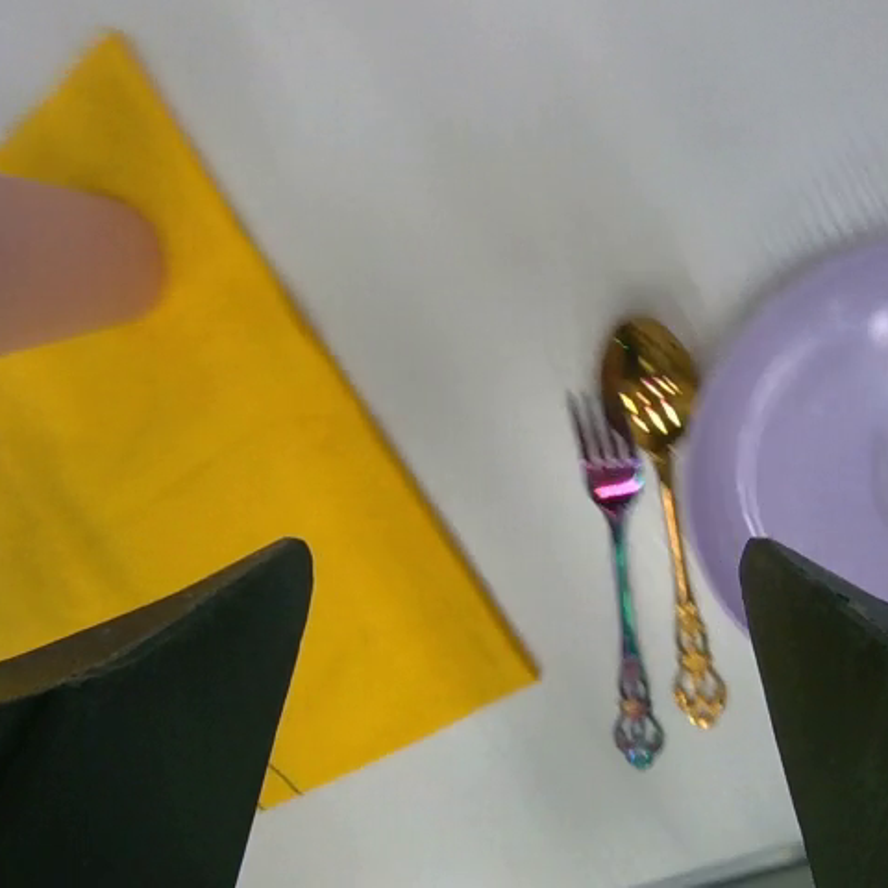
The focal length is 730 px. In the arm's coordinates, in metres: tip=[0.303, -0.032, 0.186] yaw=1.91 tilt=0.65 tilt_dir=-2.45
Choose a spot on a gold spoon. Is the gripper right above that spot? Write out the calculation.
Gold spoon: pixel (646, 370)
Going straight down, the gripper lands at: (629, 399)
Gap right in the image ≈ 0.007 m
Gap up in the image ≈ 0.013 m
Image right, in the arm's axes = (cos(yaw), sin(yaw)) = (cos(1.91), sin(1.91)) = (-0.333, 0.943)
Image up, in the arm's axes = (-sin(yaw), cos(yaw)) = (-0.943, -0.333)
Move = gap right × image right + gap up × image up = 0.007 × (-0.333, 0.943) + 0.013 × (-0.943, -0.333) = (-0.015, 0.002) m
New position = tip + move = (0.303, -0.032) + (-0.015, 0.002) = (0.288, -0.030) m
Length of the move = √((-0.015)² + 0.002²) = 0.015 m
Lined up (within 0.02 m)? 0.015 < 0.02, so yes
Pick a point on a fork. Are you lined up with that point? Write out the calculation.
Fork: pixel (609, 457)
Going straight down, the gripper lands at: (629, 399)
Gap right in the image ≈ -0.010 m
Gap up in the image ≈ -0.031 m
Image right, in the arm's axes = (cos(yaw), sin(yaw)) = (cos(1.91), sin(1.91)) = (-0.333, 0.943)
Image up, in the arm's axes = (-sin(yaw), cos(yaw)) = (-0.943, -0.333)
Move = gap right × image right + gap up × image up = -0.010 × (-0.333, 0.943) + (-0.031) × (-0.943, -0.333) = (0.033, 0.001) m
New position = tip + move = (0.303, -0.032) + (0.033, 0.001) = (0.336, -0.031) m
Length of the move = √(0.033² + 0.001²) = 0.033 m
Lined up (within 0.02 m)? 0.033 ≥ 0.02, so no
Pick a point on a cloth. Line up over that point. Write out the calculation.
Cloth: pixel (128, 457)
Going straight down, the gripper lands at: (629, 399)
Gap right in the image ≈ -0.278 m
Gap up in the image ≈ -0.052 m
Image right, in the arm's axes = (cos(yaw), sin(yaw)) = (cos(1.91), sin(1.91)) = (-0.333, 0.943)
Image up, in the arm's axes = (-sin(yaw), cos(yaw)) = (-0.943, -0.333)
Move = gap right × image right + gap up × image up = -0.278 × (-0.333, 0.943) + (-0.052) × (-0.943, -0.333) = (0.142, -0.245) m
New position = tip + move = (0.303, -0.032) + (0.142, -0.245) = (0.445, -0.277) m
Length of the move = √(0.142² + (-0.245)²) = 0.283 m
Already lined up (within 0.02 m)? 0.283 ≥ 0.02, so no
